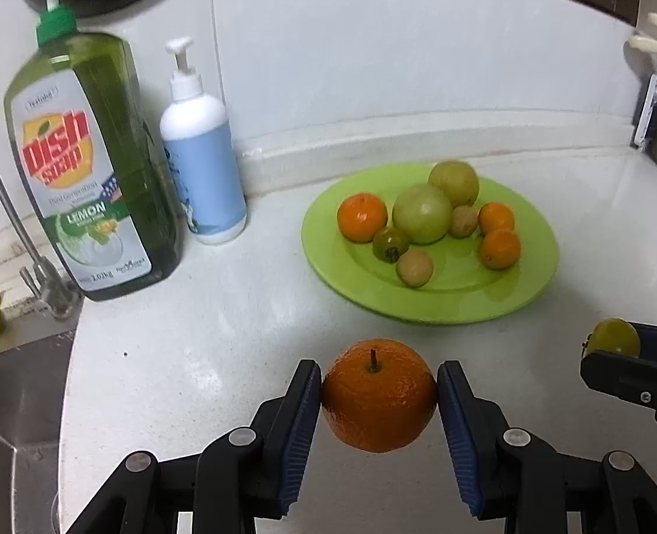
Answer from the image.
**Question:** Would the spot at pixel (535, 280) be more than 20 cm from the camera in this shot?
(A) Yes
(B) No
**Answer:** (A)

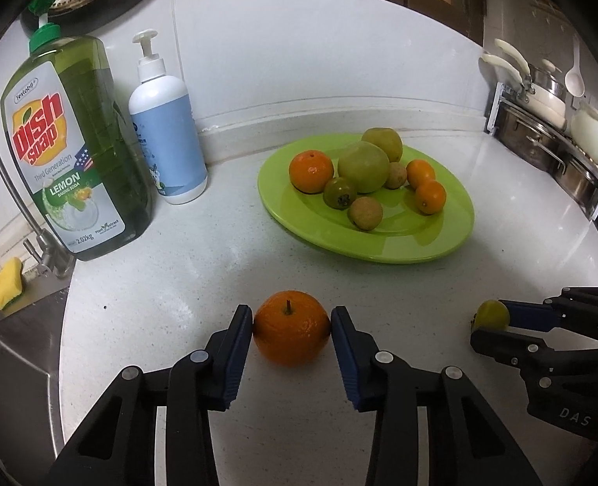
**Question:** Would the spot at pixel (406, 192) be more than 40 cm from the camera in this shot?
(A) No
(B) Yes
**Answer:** (A)

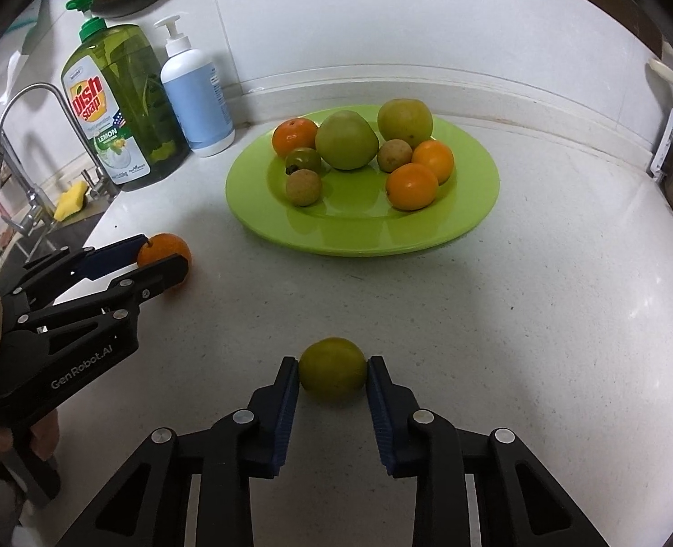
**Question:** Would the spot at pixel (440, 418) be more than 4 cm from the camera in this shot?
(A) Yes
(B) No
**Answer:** (A)

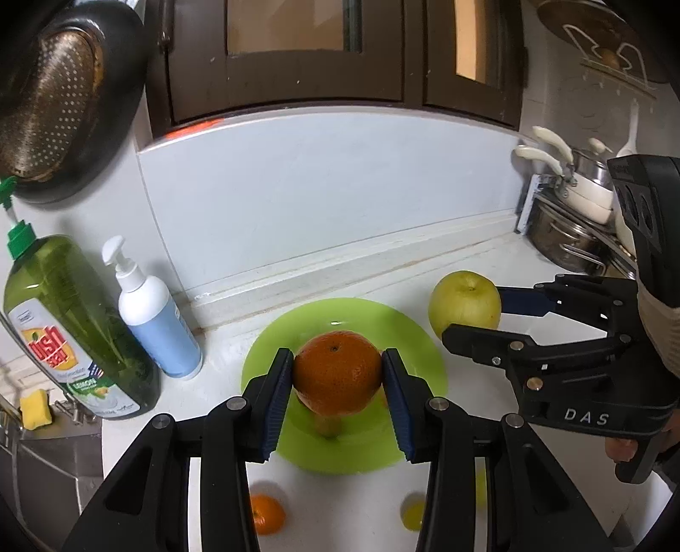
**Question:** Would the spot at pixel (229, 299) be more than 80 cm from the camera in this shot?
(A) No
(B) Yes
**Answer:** (A)

